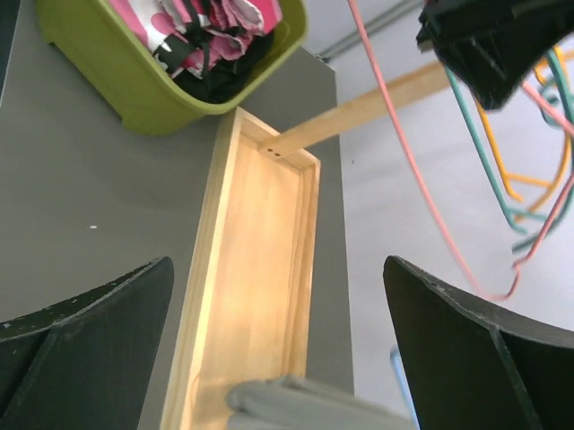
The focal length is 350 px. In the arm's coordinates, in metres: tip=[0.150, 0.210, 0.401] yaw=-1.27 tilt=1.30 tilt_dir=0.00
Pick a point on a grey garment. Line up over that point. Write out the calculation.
Grey garment: pixel (288, 402)
Spot straight below the gripper: (32, 301)
Error right in the image ≈ 0.200 m
Error up in the image ≈ -0.104 m
Image right, in the arm's axes = (cos(yaw), sin(yaw)) = (cos(-1.27), sin(-1.27)) = (0.296, -0.955)
Image up, in the arm's axes = (-sin(yaw), cos(yaw)) = (0.955, 0.296)
Move = error right × image right + error up × image up = 0.200 × (0.296, -0.955) + (-0.104) × (0.955, 0.296) = (-0.040, -0.222) m
Target = tip + move = (0.150, 0.210) + (-0.040, -0.222) = (0.110, -0.012) m
Length of the move = √((-0.040)² + (-0.222)²) = 0.226 m
Lined up already (within 0.02 m)? 0.226 ≥ 0.02, so no
